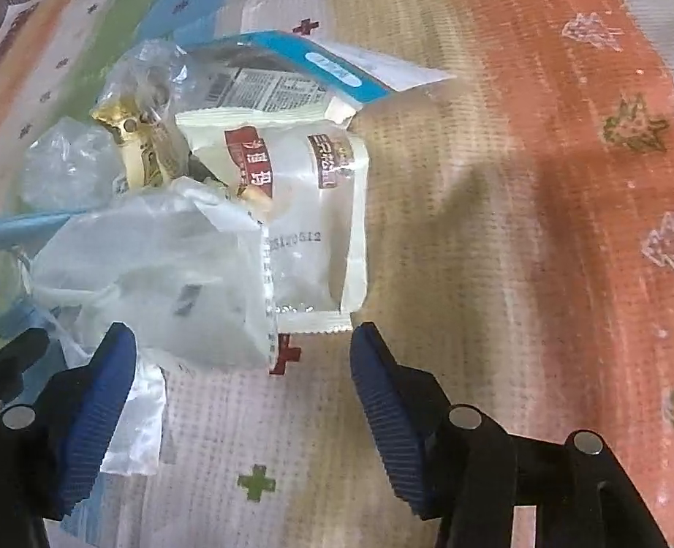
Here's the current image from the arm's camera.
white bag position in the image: (167, 286)
